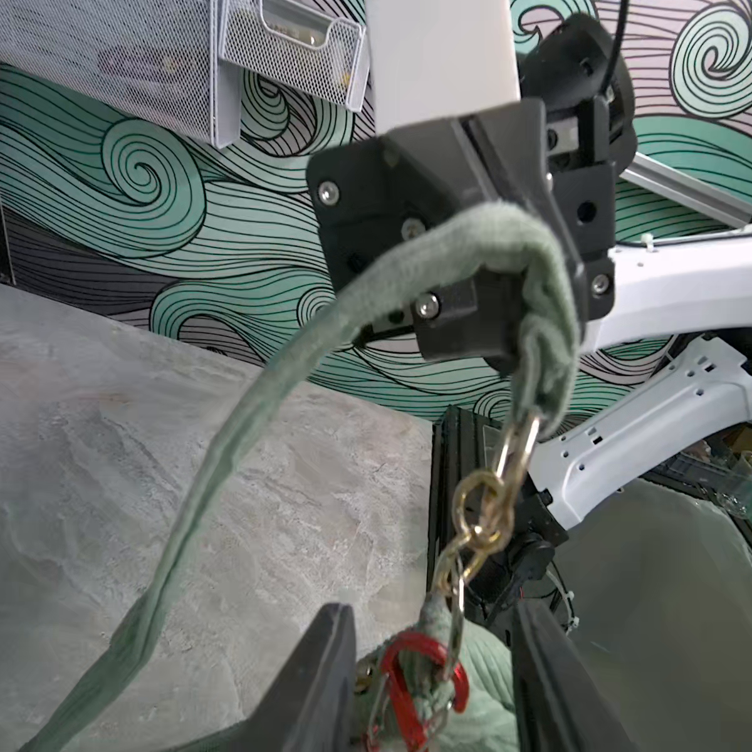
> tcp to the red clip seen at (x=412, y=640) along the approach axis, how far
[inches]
Still 0.4 inches.
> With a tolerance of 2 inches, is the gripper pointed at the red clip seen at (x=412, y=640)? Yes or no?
Yes
